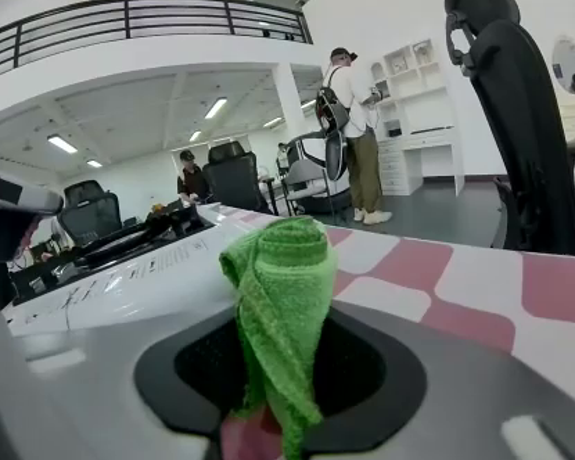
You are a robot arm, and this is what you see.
How far do you reckon the spot at pixel (x=112, y=104) is from the spot at pixel (x=269, y=35)? Measure in m. Return JSON.
=> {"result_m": 2.90}
How far is the spot at pixel (x=323, y=190) away from the spot at pixel (x=402, y=107)? Measure in m. Return JSON.
=> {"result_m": 1.68}
I'd like the distance from the camera to the spot at pixel (x=323, y=190). Measure in m. Return JSON.
=> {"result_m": 2.16}
Which is closer to where the photo was taken from, the spot at pixel (x=403, y=82) or the spot at pixel (x=269, y=35)? Return JSON.
=> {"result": "spot at pixel (x=403, y=82)"}
how far away is the spot at pixel (x=124, y=71) from the camera in this shot
Measure in m. Return JSON.
=> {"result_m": 1.56}
Distance, the spot at pixel (x=403, y=82) to the spot at pixel (x=299, y=209)? Measure in m. Return JSON.
=> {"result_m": 2.25}
Estimate depth: the spot at pixel (x=112, y=104). Measure in m. Return JSON.
=> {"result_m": 2.39}
Checking: how far is the spot at pixel (x=299, y=209) from my camera right now? Measure in m. Return JSON.
=> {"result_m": 2.86}
